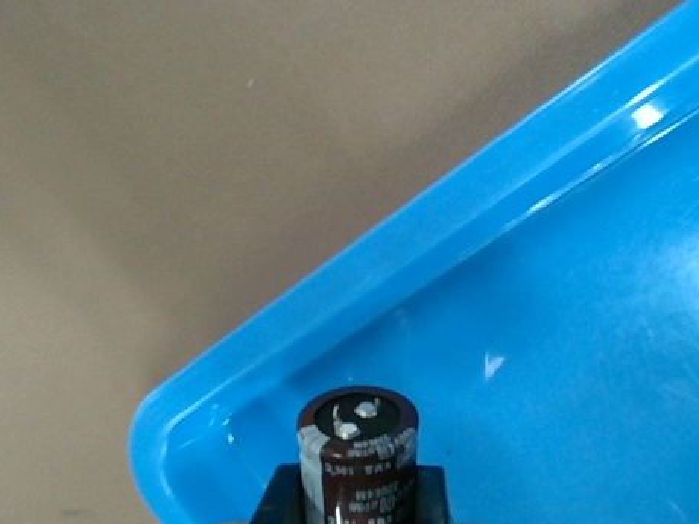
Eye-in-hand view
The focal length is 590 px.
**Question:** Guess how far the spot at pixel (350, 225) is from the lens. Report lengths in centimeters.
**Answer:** 19.7 cm

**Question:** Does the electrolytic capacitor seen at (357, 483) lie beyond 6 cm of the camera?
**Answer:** yes

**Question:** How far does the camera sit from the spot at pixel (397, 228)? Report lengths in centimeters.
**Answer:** 15.9 cm

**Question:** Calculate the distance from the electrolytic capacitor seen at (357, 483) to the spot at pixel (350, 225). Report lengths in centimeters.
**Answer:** 9.0 cm

